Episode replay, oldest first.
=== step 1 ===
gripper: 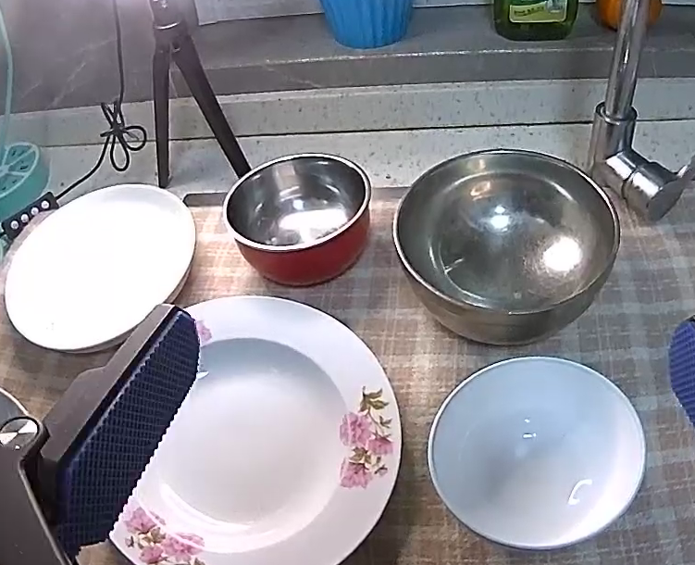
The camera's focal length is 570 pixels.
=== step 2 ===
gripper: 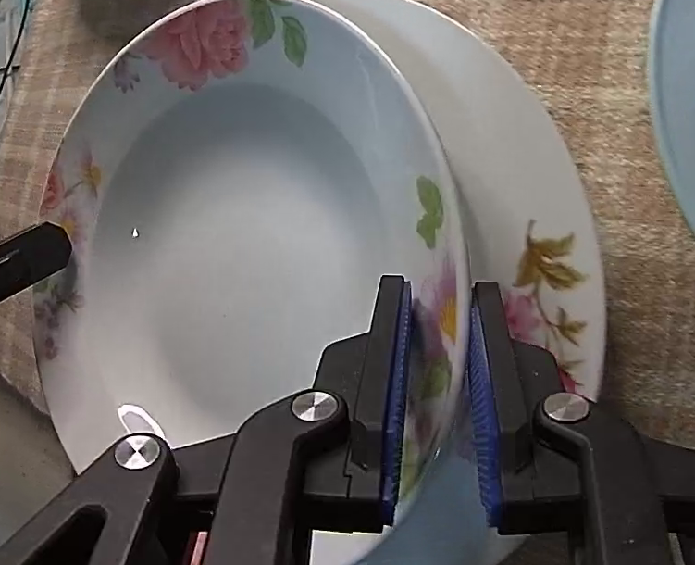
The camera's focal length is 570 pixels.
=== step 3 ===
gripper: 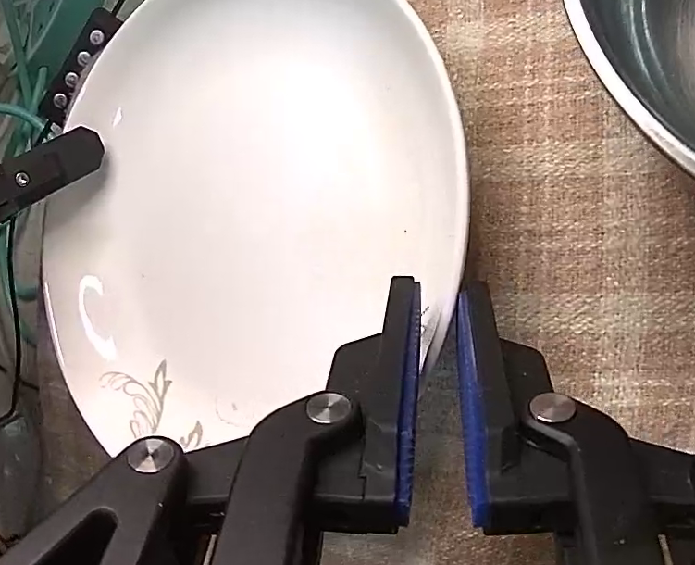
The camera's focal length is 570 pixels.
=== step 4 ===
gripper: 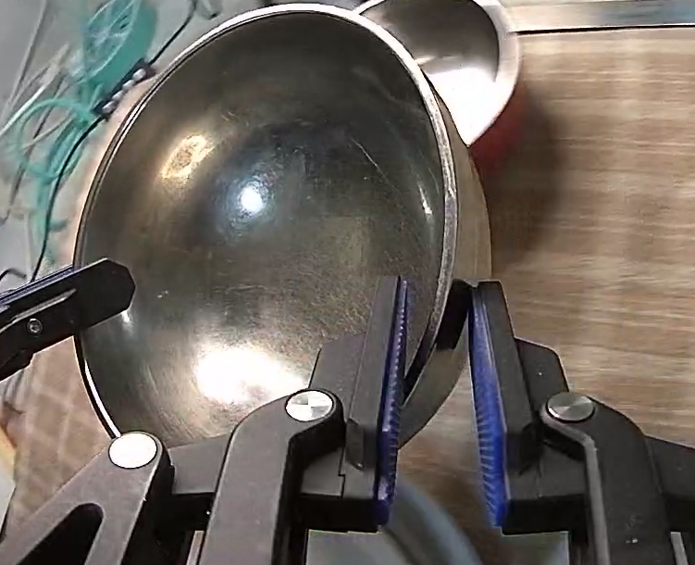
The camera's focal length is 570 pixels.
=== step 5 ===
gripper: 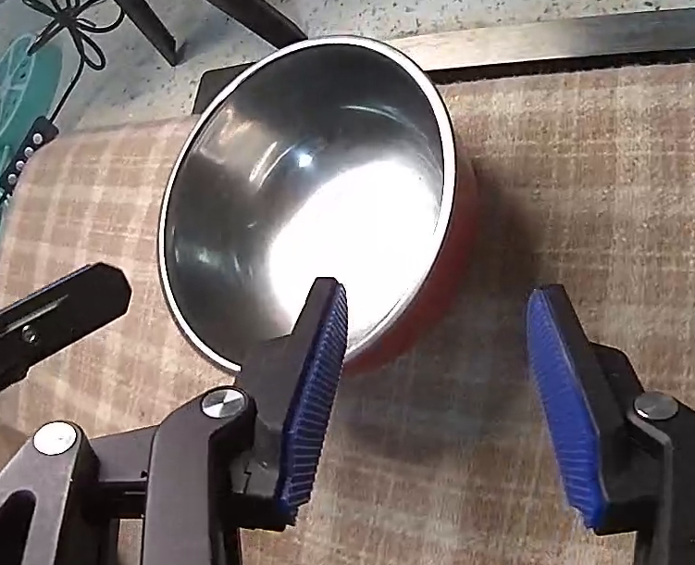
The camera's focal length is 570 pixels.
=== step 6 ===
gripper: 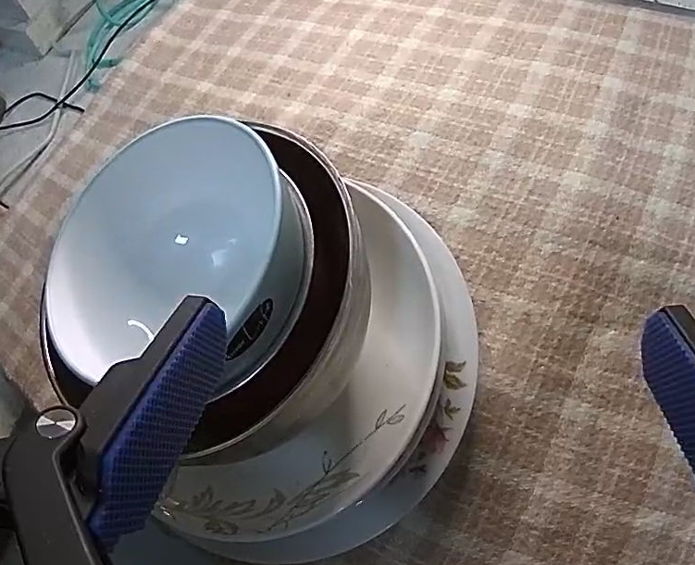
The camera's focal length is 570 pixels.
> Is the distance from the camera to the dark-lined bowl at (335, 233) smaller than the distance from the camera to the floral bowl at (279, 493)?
Yes
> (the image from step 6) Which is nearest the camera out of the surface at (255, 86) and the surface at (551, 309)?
The surface at (551, 309)
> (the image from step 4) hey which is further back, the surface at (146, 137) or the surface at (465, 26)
The surface at (465, 26)
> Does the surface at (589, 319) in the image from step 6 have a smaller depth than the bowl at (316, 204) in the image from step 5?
No
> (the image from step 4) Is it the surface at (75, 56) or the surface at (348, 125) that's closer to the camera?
The surface at (348, 125)
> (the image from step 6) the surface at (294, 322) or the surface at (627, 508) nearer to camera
The surface at (294, 322)
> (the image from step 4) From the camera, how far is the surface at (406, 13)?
240 mm
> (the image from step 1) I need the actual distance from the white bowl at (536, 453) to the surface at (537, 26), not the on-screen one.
401 mm
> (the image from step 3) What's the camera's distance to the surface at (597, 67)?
75 mm
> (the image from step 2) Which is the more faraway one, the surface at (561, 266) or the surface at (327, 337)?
The surface at (327, 337)
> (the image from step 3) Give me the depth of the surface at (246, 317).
177 mm
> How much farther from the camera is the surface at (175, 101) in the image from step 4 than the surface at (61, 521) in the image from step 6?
117 mm
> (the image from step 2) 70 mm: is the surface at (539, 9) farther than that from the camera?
Yes
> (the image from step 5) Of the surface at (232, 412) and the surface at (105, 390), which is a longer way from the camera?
The surface at (105, 390)
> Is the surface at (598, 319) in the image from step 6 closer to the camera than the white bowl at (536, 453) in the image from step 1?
Yes
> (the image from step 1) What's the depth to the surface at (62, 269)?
451 mm
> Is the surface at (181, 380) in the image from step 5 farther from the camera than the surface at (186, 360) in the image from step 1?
Yes
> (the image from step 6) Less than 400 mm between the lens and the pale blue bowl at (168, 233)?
Yes
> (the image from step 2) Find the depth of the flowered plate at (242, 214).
178 mm
